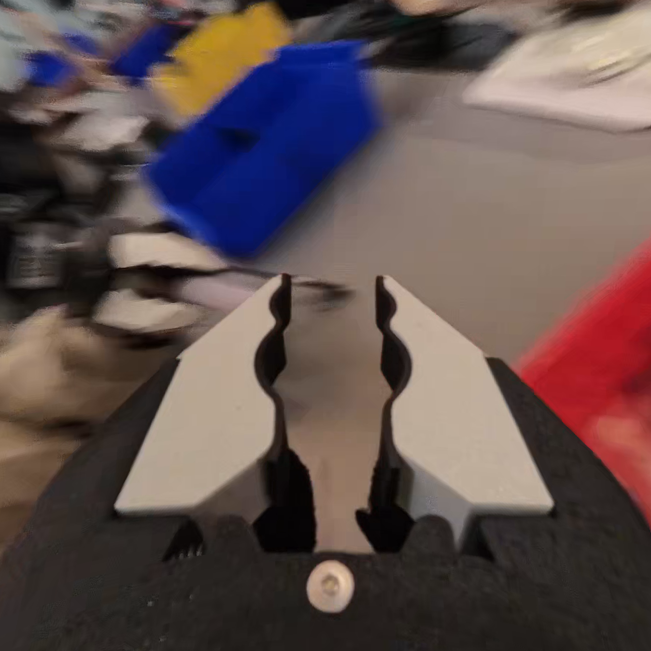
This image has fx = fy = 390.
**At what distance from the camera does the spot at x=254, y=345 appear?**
about 9.9 cm

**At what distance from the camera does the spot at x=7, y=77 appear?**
about 318.0 cm

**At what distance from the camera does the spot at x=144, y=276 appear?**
about 30.9 cm

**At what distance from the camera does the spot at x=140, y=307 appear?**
about 28.6 cm

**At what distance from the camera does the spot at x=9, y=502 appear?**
about 34.8 cm

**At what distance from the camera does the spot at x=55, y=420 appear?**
about 38.3 cm

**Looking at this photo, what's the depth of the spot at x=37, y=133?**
about 195.4 cm

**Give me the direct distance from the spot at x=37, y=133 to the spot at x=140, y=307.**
about 230.8 cm

